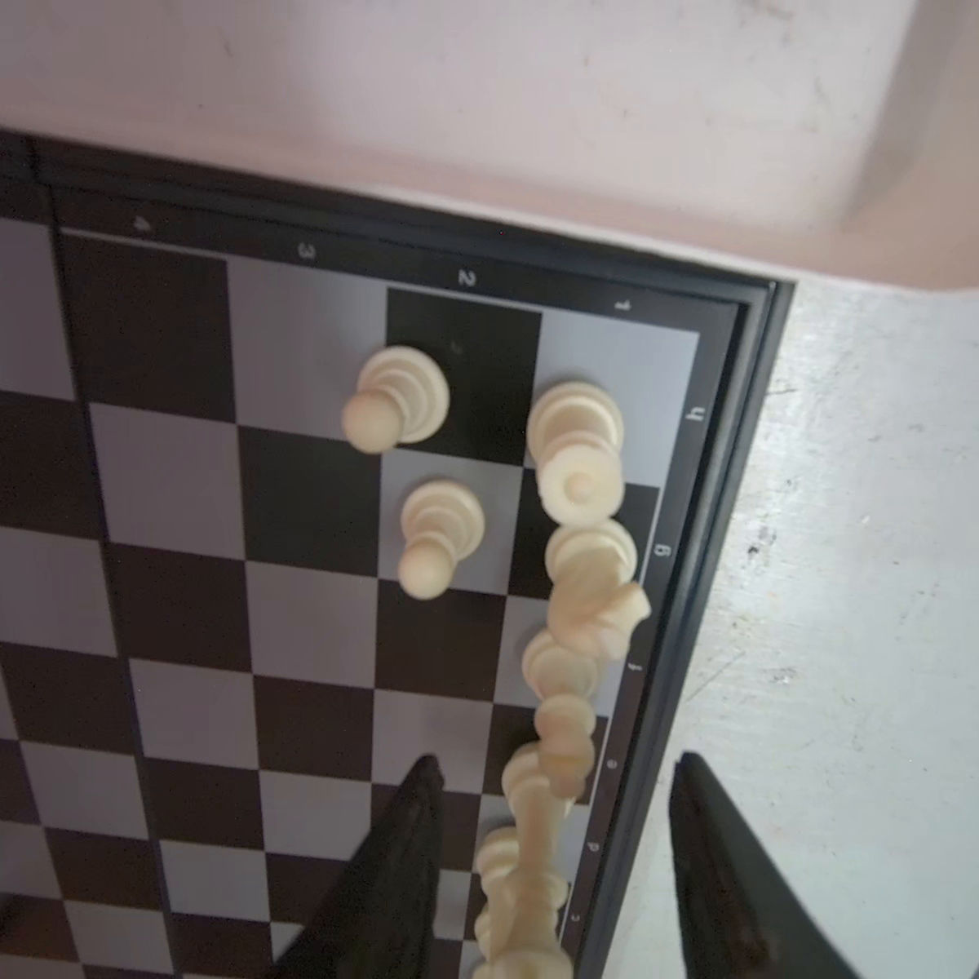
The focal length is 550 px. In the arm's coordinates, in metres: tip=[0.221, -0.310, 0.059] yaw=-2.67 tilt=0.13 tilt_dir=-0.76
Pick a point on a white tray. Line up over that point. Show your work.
White tray: pixel (893, 140)
Where the gripper would land: (546, 802)
Gap right in the image ~ 0.063 m
Gap up in the image ~ 0.102 m
Image right, in the arm's axes = (cos(yaw), sin(yaw)) = (cos(-2.67), sin(-2.67)) = (-0.891, -0.454)
Image up, in the arm's axes = (-sin(yaw), cos(yaw)) = (0.454, -0.891)
Move = gap right * image right + gap up * image up = 0.063 * (-0.891, -0.454) + 0.102 * (0.454, -0.891) = (-0.010, -0.119) m
Goal = tip + move = (0.221, -0.310) + (-0.010, -0.119) = (0.211, -0.429) m
Distance to move = sqrt((-0.010)**2 + (-0.119)**2) = 0.119 m
Already lined up (within 0.02 m)? 0.119 >= 0.02, so no
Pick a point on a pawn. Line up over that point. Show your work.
Pawn: pixel (398, 409)
Where the gripper would land: (546, 802)
Gap right in the image ~ -0.022 m
Gap up in the image ~ 0.062 m
Image right, in the arm's axes = (cos(yaw), sin(yaw)) = (cos(-2.67), sin(-2.67)) = (-0.891, -0.454)
Image up, in the arm's axes = (-sin(yaw), cos(yaw)) = (0.454, -0.891)
Move = gap right * image right + gap up * image up = -0.022 * (-0.891, -0.454) + 0.062 * (0.454, -0.891) = (0.048, -0.045) m
Goal = tip + move = (0.221, -0.310) + (0.048, -0.045) = (0.269, -0.355) m
Distance to move = sqrt(0.048**2 + (-0.045)**2) = 0.066 m
Already lined up (within 0.02 m)? 0.066 >= 0.02, so no
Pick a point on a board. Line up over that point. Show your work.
Board: pixel (83, 504)
Where the gripper would land: (546, 802)
Gap right in the image ~ -0.093 m
Gap up in the image ~ 0.040 m
Image right, in the arm's axes = (cos(yaw), sin(yaw)) = (cos(-2.67), sin(-2.67)) = (-0.891, -0.454)
Image up, in the arm's axes = (-sin(yaw), cos(yaw)) = (0.454, -0.891)
Move = gap right * image right + gap up * image up = -0.093 * (-0.891, -0.454) + 0.040 * (0.454, -0.891) = (0.101, 0.007) m
Goal = tip + move = (0.221, -0.310) + (0.101, 0.007) = (0.322, -0.303) m
Distance to move = sqrt(0.101**2 + 0.007**2) = 0.101 m
Already lined up (within 0.02 m)? 0.101 >= 0.02, so no
